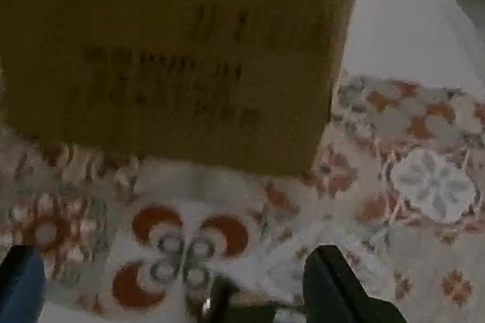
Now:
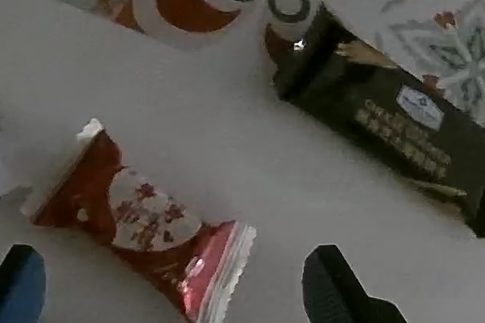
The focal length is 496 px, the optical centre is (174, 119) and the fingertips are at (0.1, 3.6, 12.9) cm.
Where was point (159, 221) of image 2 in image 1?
out of view
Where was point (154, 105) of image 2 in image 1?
out of view
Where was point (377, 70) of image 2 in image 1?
[256, 307]
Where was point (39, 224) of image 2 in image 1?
out of view
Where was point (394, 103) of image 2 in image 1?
out of view
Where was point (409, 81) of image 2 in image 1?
[279, 306]
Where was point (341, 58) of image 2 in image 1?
[233, 305]
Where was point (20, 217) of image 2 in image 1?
out of view
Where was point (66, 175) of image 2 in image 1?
out of view
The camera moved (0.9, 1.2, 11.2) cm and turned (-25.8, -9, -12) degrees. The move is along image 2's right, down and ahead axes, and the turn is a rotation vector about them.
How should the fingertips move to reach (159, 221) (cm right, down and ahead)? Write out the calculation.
Match in image 1: out of view, so can't triangulate
Depth by eye ≈ 12.8 cm
Right of the camera = (x - centre x) × depth / focal length = (159 - 174) × 12.8 / 496 = -0.4 cm
Down from the camera = (y - centre y) × depth / focal length = (221 - 119) × 12.8 / 496 = 2.6 cm
Offset = (right, down, depth) - fingertips = (-0.4, 2.6, 12.8) - (0.1, 3.6, 12.9) = (-0.5, -1.0, -0.1) cm
Is that point where the fingertips would close? yes
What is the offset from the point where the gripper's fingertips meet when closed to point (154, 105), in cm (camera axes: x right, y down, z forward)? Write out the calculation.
Match in image 1: out of view, so can't triangulate
Depth by eye ≈ 16.3 cm
Right of the camera = (x - centre x) × depth / focal length = (154 - 174) × 16.3 / 496 = -0.7 cm
Down from the camera = (y - centre y) × depth / focal length = (105 - 119) × 16.3 / 496 = -0.5 cm
Offset = (right, down, depth) - fingertips = (-0.7, -0.5, 16.3) - (0.1, 3.6, 12.9) = (-0.8, -4.1, 3.4) cm
Is that point where the fingertips would close? no
